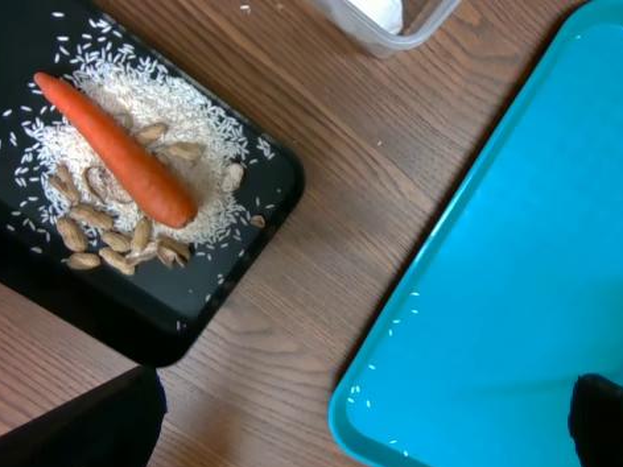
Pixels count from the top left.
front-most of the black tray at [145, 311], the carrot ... carrot
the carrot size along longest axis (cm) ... 13.5
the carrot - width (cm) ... 2.3
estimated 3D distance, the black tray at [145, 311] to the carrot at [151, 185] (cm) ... 10.9
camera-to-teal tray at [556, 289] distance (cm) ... 35.3
